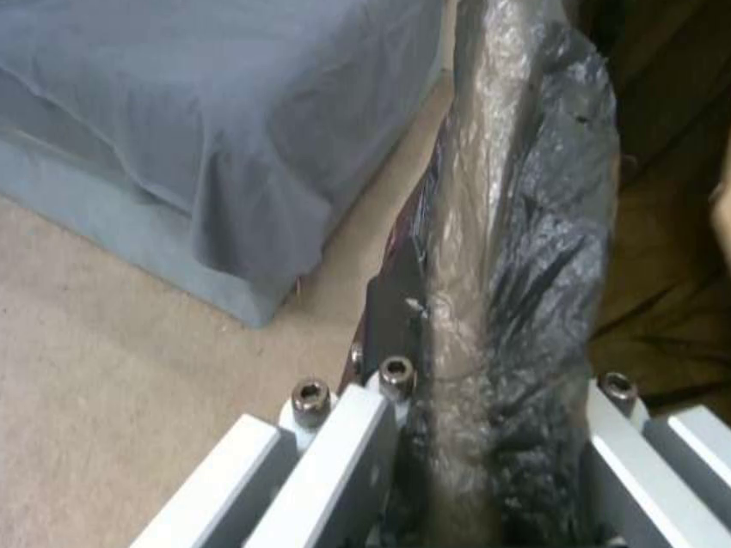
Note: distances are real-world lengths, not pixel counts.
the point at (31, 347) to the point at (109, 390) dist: 0.166 m
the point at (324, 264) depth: 0.722 m
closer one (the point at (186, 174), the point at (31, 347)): the point at (186, 174)
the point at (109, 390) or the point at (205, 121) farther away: the point at (109, 390)
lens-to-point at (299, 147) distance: 0.519 m
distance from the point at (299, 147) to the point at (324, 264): 0.229 m
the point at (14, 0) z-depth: 0.628 m
